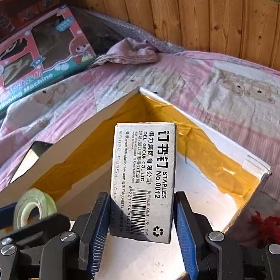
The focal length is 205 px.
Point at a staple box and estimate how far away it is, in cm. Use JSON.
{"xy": [144, 180], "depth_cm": 11.2}
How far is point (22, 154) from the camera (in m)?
0.43
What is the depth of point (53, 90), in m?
0.51
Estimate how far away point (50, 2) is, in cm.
55.4
